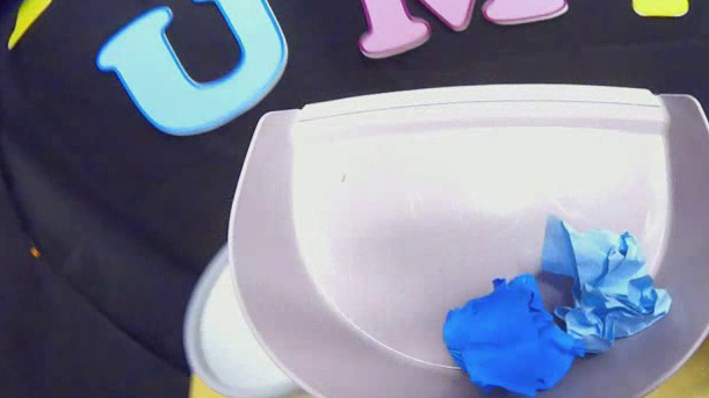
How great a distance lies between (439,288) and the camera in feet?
0.438

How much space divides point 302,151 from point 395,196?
0.166ft

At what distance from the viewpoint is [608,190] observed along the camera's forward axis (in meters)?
0.117

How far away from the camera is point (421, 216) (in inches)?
5.59

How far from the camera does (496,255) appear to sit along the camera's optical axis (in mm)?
129

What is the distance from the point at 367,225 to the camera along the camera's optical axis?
150 mm

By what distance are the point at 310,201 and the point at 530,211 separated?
92 millimetres

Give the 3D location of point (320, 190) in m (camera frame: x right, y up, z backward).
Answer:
(-0.015, 0.004, -0.161)

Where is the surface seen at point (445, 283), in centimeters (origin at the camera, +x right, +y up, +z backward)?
(3.4, -3.6, -13.3)

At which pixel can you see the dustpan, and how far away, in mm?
(340,212), 155 mm

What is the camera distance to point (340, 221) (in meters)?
0.155

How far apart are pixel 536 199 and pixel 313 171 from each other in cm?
9.4

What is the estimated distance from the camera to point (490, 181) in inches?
5.29

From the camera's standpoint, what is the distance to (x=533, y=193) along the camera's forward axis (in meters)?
0.128
